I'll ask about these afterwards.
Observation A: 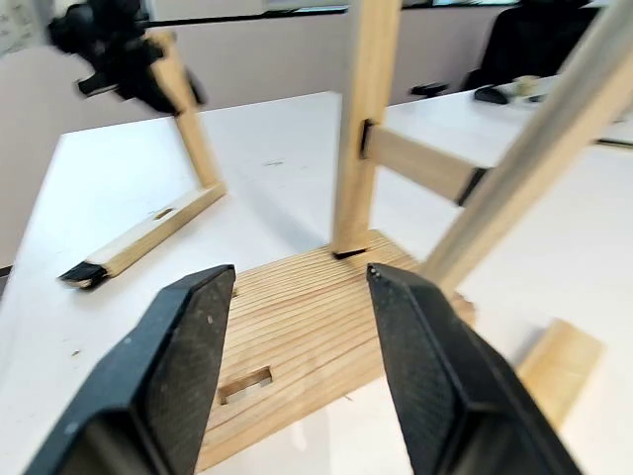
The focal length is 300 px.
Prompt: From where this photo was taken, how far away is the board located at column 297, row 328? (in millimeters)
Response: Estimated at 219 mm.

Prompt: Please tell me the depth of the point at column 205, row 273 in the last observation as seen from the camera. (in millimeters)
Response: Maybe 90 mm.

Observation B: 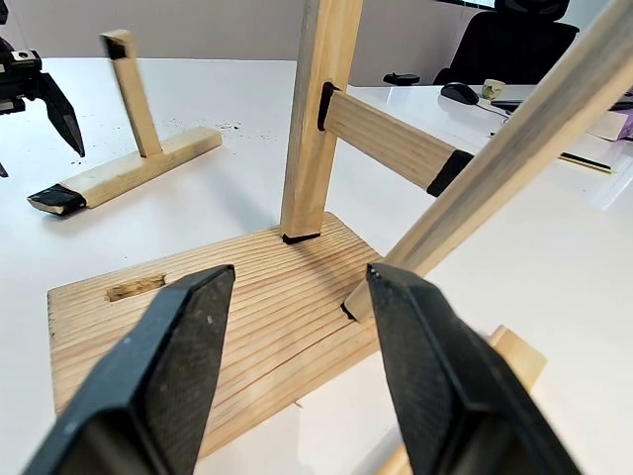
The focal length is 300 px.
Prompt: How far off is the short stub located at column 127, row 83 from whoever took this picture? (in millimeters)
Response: Around 274 mm.

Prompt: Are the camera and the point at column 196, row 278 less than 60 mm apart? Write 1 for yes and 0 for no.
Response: 0

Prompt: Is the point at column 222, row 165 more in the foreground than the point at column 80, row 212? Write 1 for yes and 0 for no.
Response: 0

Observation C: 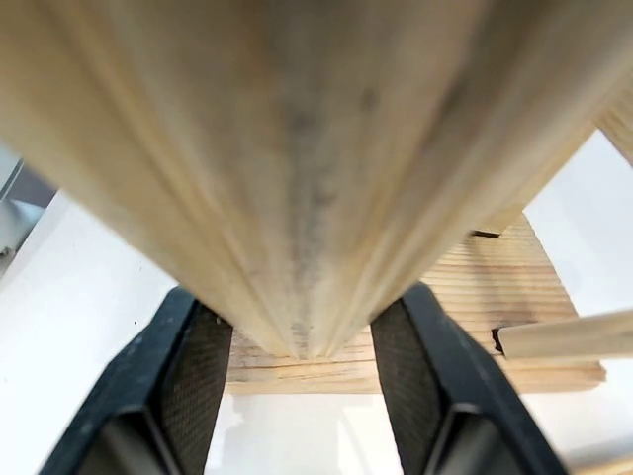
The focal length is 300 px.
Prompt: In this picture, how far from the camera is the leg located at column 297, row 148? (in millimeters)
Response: 45 mm or so.

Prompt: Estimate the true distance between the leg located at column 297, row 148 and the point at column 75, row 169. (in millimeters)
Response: About 35 mm, straight-line.

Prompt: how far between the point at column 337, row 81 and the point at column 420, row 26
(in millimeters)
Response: Close to 11 mm.

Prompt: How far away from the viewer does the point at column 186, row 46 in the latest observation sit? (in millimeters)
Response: I'd estimate 35 mm.

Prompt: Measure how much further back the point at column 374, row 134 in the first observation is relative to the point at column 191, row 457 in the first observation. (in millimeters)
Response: 166 mm more distance.

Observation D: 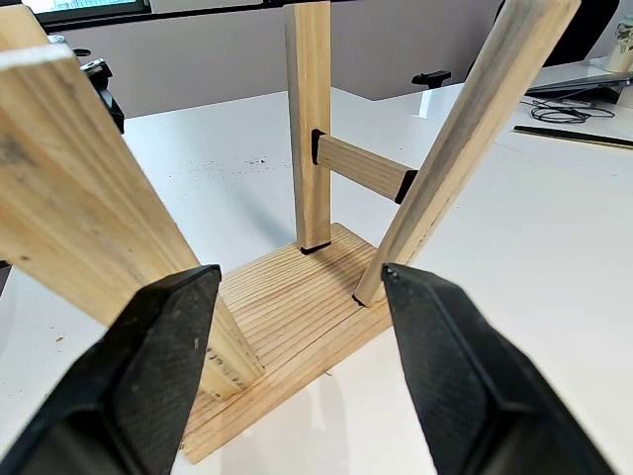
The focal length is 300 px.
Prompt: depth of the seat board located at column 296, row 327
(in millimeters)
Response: Approximately 253 mm.

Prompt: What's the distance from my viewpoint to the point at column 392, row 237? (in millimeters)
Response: It's roughly 199 mm from the lens.

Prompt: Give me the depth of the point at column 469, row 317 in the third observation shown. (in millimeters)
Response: 189 mm, roughly.

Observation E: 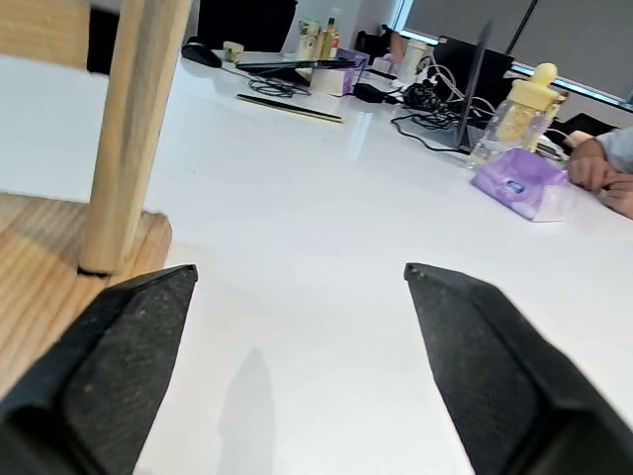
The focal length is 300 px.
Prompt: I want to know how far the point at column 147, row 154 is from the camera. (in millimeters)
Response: 127 mm or so.

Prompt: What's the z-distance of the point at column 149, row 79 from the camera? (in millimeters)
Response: 111 mm from the camera.

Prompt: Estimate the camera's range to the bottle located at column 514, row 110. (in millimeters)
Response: About 496 mm from the camera.

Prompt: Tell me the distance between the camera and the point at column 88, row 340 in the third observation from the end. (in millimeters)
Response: It's 173 mm away.

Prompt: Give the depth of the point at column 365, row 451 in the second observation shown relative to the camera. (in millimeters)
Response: Estimated at 161 mm.

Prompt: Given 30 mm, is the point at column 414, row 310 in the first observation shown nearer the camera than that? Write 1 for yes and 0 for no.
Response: 0

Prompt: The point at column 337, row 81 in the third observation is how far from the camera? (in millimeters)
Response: 39 mm or so.

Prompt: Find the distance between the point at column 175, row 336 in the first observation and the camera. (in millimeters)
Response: 62 mm or so.

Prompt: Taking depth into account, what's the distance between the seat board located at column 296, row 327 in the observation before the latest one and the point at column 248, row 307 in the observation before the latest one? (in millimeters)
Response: Estimated: 49 mm.

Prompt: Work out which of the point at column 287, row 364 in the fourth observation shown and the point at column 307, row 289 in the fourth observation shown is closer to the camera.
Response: The point at column 287, row 364 in the fourth observation shown sits closer.

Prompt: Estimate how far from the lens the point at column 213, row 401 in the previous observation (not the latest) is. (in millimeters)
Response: Looks like 207 mm.

